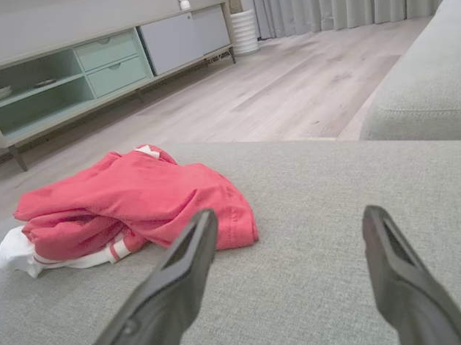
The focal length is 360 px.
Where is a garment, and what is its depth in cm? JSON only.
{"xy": [131, 198], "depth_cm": 29.5}
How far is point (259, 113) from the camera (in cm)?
178.4
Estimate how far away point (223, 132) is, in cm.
165.5
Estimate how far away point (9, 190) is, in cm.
160.3
